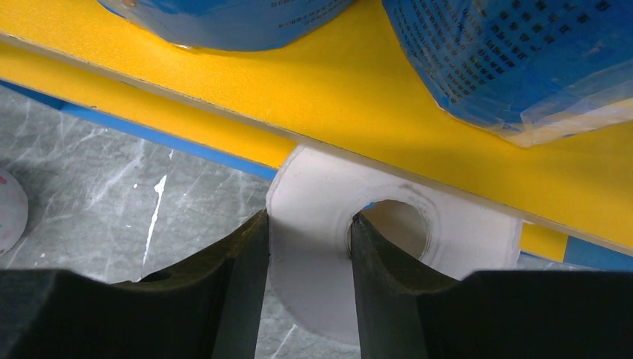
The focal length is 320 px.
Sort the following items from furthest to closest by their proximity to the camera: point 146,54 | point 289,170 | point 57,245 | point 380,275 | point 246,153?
point 57,245
point 246,153
point 289,170
point 146,54
point 380,275

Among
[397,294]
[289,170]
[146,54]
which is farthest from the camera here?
[289,170]

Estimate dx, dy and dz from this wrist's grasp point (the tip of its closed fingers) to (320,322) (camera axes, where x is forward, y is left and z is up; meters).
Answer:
(0.001, -0.005, -0.048)

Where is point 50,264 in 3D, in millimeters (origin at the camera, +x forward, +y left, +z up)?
(339, 288, -91)

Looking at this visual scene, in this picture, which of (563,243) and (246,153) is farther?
(563,243)

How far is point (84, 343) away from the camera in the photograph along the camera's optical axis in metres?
0.04

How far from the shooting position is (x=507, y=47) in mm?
77

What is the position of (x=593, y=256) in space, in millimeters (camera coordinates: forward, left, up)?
(248, -210, -61)

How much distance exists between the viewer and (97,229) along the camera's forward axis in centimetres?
34.9

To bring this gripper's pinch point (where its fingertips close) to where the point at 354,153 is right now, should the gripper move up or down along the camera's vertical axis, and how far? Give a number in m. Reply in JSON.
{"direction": "up", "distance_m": 0.027}

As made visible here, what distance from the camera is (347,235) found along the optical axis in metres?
0.14

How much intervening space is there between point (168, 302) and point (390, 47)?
10.6 centimetres

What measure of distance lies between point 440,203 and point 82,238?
37.6 centimetres

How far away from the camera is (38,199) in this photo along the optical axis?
34.3 centimetres

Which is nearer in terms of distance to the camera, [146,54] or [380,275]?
[380,275]

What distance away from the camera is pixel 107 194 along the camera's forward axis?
1.158 feet

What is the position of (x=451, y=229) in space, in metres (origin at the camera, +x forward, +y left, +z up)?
(0.144, -0.058, -0.023)

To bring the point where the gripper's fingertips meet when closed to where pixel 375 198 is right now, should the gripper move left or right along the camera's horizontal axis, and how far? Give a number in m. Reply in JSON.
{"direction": "right", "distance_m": 0.029}

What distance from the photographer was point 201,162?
0.37 m

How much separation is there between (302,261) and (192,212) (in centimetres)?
25.8

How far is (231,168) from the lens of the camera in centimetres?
37.4

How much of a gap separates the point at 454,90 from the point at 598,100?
0.119 ft

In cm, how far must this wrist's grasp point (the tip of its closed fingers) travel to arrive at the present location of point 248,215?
23.8

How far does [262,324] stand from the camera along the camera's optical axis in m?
0.36

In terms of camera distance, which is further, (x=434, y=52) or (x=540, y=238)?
(x=540, y=238)

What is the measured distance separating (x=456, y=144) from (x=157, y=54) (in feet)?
0.35

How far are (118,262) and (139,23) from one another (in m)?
0.33
